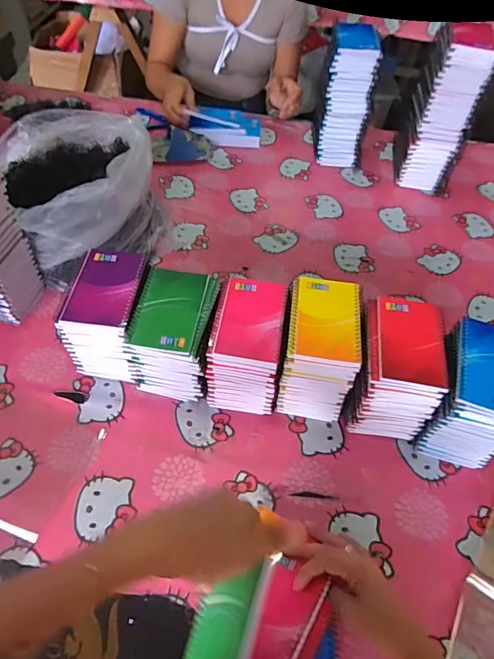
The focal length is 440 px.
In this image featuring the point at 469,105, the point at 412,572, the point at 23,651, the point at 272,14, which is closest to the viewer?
the point at 23,651

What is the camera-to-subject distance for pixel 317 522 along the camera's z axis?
553 mm

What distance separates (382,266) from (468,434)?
38.5cm

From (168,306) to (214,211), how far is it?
41.7 centimetres

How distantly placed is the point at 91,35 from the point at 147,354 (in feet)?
6.798

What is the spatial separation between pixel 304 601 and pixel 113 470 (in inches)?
11.16

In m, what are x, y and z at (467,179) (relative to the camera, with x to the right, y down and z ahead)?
(0.532, -0.361, 1.057)

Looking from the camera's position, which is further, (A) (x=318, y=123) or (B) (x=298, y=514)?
(A) (x=318, y=123)

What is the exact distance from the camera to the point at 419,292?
0.808 m

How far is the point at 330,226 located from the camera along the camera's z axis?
35.79 inches

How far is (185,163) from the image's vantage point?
1.014 meters

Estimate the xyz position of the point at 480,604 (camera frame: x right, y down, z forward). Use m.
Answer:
(0.272, 0.320, 0.511)

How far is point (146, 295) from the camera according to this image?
22.79 inches

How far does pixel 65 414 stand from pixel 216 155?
702mm

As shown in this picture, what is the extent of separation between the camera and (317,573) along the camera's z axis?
0.470 metres

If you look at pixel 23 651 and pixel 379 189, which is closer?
pixel 23 651

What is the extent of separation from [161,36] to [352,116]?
60.8cm

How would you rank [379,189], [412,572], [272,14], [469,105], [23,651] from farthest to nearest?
[272,14], [379,189], [469,105], [412,572], [23,651]

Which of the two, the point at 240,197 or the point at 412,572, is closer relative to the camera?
the point at 412,572

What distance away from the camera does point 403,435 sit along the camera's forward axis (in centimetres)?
62.7

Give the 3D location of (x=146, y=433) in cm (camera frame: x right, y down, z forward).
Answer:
(-14.0, 14.6, 61.5)

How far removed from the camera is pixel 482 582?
0.526m

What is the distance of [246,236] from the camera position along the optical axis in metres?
0.881
